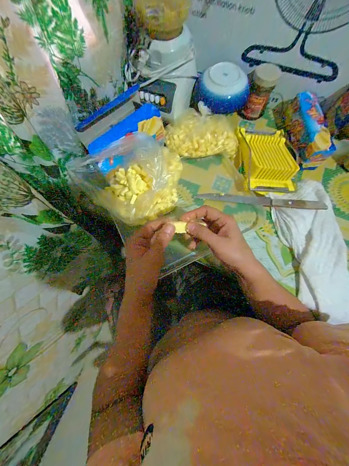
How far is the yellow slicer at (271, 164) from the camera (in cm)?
43.0
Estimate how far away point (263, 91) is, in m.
0.43
